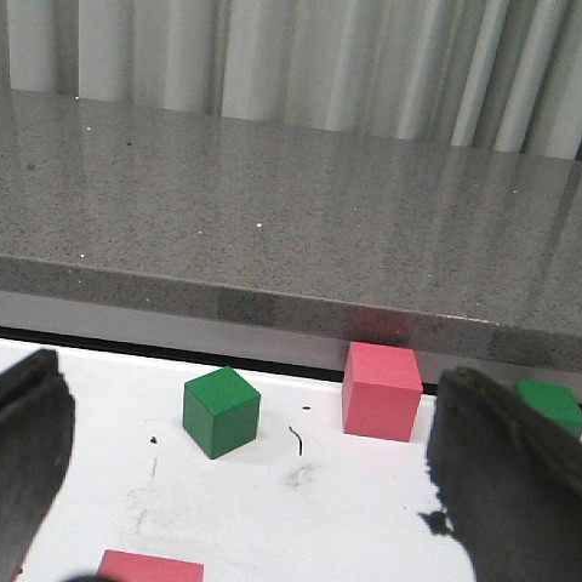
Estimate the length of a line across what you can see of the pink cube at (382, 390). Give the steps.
Actual span ~ 8.2 cm
Edge pixels: (376, 437), (388, 347)
Span in pixels = sqrt((388 - 376)**2 + (437 - 347)**2) = 91 px
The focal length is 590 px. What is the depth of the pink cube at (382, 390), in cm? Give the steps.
Depth = focal length * actual span / span in pixels = 590 * 8.2 / 91 = 53.2 cm
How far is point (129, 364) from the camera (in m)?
0.600
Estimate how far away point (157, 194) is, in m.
0.754
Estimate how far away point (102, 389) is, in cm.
56.2
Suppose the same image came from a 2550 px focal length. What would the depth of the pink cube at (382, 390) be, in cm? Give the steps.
Depth = focal length * actual span / span in pixels = 2550 * 8.2 / 91 = 229.8 cm
